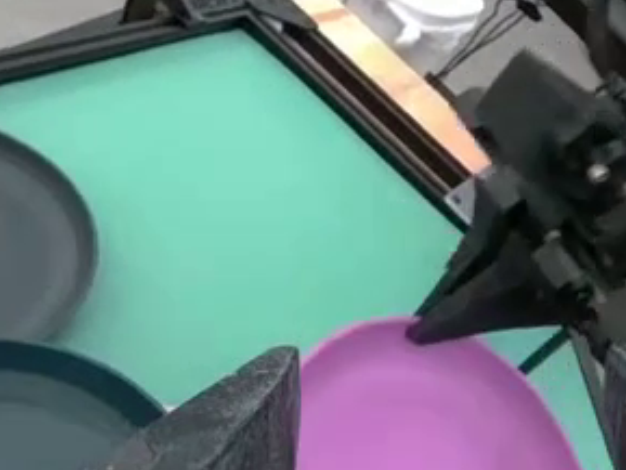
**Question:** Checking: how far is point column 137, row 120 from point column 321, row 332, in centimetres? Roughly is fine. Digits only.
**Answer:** 24

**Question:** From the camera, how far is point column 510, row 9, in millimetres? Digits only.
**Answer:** 1086

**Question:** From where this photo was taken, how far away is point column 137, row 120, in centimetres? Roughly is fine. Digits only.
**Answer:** 61

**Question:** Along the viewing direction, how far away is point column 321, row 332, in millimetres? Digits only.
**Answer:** 534

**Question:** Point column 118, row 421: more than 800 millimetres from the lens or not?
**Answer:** No

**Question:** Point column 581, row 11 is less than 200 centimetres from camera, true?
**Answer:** Yes

